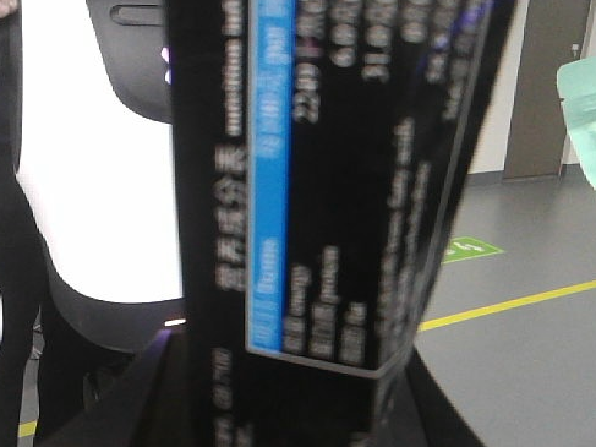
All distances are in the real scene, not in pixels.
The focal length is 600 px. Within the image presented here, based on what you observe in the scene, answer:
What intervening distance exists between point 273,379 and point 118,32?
0.566 metres

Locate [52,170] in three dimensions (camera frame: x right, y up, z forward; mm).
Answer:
(-242, 52, 591)

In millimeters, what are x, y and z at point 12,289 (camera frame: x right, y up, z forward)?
(-320, -74, 677)

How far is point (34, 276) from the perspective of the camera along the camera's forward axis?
684 mm

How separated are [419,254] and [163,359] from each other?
0.174 feet

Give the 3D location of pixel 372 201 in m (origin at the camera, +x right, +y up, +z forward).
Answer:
(0.007, 0.002, 0.058)

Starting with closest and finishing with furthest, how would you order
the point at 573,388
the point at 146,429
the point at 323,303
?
the point at 323,303, the point at 146,429, the point at 573,388

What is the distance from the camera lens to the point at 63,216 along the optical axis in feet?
1.992

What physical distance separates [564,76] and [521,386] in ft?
6.363

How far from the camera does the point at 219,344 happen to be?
68mm

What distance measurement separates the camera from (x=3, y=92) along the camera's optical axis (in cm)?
59.6

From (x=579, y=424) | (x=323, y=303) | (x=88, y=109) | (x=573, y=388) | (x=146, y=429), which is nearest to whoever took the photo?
(x=323, y=303)

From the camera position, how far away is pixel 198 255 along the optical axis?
0.065m

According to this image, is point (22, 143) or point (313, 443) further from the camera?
point (22, 143)

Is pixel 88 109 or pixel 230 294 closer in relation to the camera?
pixel 230 294

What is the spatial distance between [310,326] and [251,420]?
1.6 centimetres

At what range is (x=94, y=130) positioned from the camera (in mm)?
569

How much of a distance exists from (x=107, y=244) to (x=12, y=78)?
18.4 cm

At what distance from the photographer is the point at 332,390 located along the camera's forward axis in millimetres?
66

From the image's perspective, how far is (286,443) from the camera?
72mm

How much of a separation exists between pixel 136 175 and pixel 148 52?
0.119 m

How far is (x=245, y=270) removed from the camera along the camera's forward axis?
0.063m

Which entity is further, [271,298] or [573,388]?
[573,388]
